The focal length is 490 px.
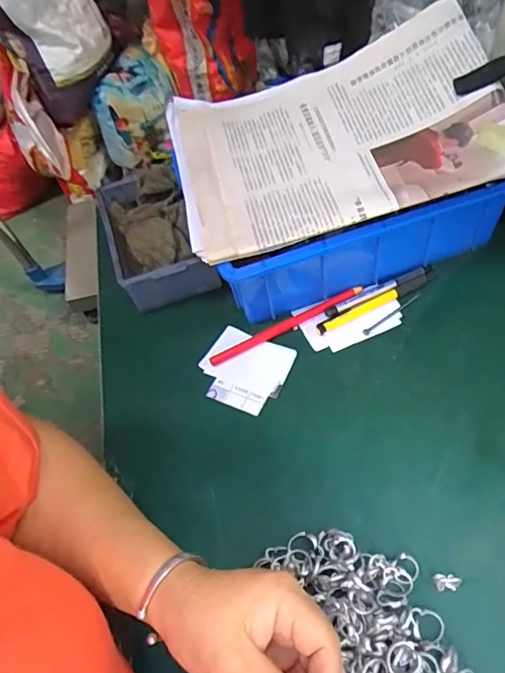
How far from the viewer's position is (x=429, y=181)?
15.98 inches

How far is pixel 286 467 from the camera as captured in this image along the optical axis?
1.289 feet

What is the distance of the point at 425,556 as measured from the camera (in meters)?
0.340

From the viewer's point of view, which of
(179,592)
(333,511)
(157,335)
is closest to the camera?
(179,592)

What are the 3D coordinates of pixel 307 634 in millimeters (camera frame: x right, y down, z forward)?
(28, 155, 234)

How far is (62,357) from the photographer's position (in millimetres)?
1510

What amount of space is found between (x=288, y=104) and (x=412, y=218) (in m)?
0.175

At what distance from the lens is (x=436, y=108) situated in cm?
43.6

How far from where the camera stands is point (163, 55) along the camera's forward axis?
180.7 centimetres

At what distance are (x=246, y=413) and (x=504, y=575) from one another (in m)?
0.244

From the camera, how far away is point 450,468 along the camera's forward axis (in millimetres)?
371

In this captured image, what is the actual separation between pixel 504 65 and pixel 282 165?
200 millimetres

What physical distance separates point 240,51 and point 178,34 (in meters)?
0.326

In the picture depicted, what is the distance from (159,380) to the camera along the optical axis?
0.472 meters

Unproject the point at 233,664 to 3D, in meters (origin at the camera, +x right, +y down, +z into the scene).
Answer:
(-0.009, 0.167, 0.232)

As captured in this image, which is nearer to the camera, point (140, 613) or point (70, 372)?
point (140, 613)

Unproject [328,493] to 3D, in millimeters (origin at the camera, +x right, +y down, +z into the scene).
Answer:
(62, 128, 377)

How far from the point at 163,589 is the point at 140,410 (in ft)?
0.676

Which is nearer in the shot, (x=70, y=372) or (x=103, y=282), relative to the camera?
(x=103, y=282)

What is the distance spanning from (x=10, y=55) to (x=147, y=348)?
73.53 inches

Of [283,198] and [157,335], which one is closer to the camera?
[283,198]

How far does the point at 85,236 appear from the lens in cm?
163.5

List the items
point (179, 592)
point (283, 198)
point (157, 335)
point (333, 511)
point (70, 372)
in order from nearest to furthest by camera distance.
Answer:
point (179, 592), point (333, 511), point (283, 198), point (157, 335), point (70, 372)
